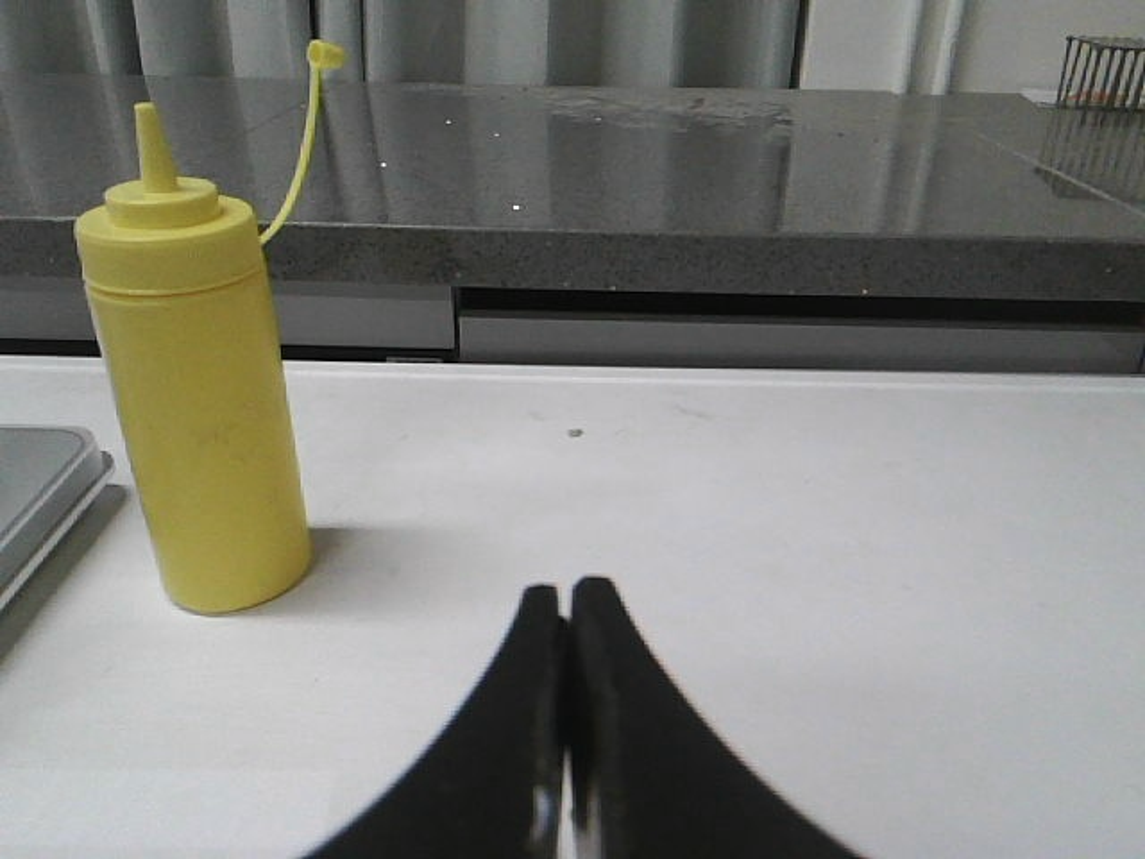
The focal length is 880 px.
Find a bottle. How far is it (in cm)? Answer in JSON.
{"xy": [176, 285], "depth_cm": 30.7}
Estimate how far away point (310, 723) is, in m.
0.323
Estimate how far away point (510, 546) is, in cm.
42.0
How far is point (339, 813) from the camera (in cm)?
29.2
